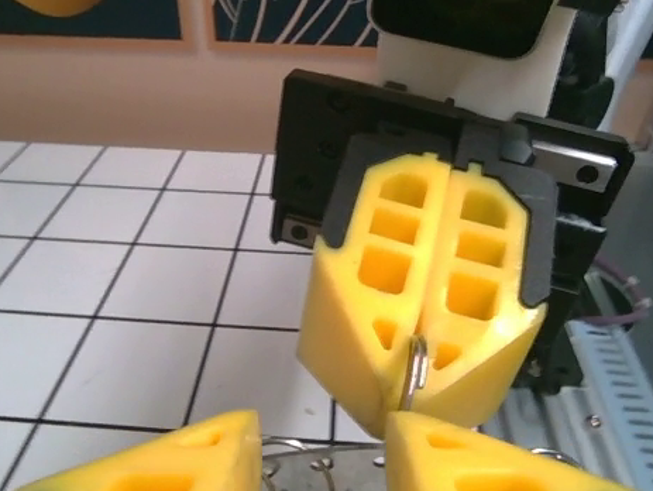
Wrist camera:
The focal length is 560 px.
**How far off is the point at (217, 377) from whoever took this picture in mm? Just the number.**
409

**the depth at the point at (110, 98) in mm? Just the number.**
731

**How far off is the point at (21, 480) from whoever took this picture in mm? Just the number.**
341

